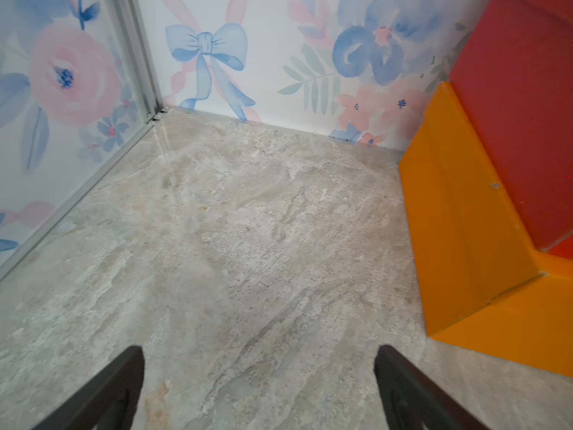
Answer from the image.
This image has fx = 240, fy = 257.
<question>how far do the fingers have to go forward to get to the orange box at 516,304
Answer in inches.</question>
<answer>2.1</answer>
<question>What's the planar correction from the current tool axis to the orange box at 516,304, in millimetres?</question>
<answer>163 right, 28 down</answer>
